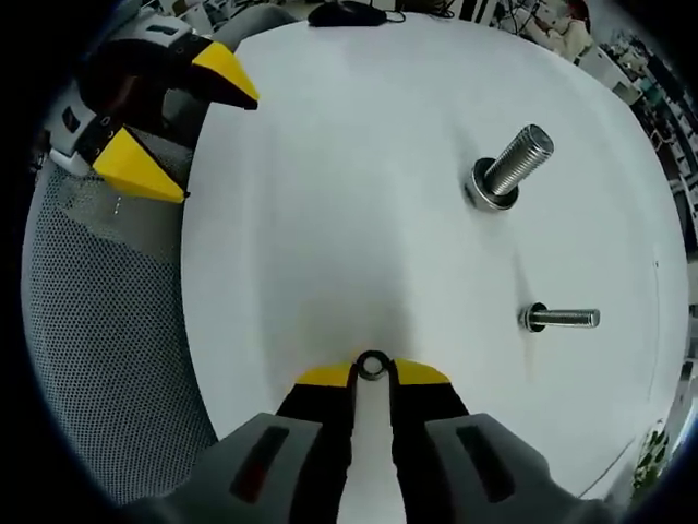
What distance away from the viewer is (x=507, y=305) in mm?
127

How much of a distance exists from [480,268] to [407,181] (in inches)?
2.86

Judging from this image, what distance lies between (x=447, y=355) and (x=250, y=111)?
0.250m

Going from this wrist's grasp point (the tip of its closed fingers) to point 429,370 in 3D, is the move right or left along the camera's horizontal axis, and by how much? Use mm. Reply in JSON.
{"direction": "right", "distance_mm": 17}

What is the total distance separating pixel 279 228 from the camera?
13.9cm

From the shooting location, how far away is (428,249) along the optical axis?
0.135 m

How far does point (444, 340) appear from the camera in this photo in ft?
0.410

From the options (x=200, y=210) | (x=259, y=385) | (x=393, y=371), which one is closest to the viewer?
(x=393, y=371)

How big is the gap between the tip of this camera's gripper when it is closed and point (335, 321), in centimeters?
3.4

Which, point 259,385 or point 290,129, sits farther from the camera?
point 290,129

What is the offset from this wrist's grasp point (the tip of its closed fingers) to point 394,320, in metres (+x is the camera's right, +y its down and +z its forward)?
(0.007, -0.021, 0.000)

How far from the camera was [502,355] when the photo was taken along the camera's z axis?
0.399 feet

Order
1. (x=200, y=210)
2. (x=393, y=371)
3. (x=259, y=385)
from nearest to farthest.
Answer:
1. (x=393, y=371)
2. (x=259, y=385)
3. (x=200, y=210)

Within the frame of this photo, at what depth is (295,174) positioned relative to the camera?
14.5 centimetres

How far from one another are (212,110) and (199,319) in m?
0.207

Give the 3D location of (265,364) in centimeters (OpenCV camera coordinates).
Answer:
(-6.1, 6.5, 12.4)

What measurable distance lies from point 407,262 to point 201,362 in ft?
0.526

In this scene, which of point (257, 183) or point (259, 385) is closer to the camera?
point (259, 385)

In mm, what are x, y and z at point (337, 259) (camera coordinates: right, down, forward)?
(-15, -1, 135)

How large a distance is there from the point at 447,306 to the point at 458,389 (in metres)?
0.055

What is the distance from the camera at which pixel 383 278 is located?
0.434 ft

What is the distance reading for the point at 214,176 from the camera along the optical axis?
0.485ft

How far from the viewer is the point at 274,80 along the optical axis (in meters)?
0.168

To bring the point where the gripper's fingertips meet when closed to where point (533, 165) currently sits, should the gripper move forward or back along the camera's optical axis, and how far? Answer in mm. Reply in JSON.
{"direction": "back", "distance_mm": 42}

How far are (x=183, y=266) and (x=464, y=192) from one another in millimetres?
210

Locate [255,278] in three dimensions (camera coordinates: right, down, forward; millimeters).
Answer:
(-67, 12, 133)

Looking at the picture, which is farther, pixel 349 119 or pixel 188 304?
pixel 349 119
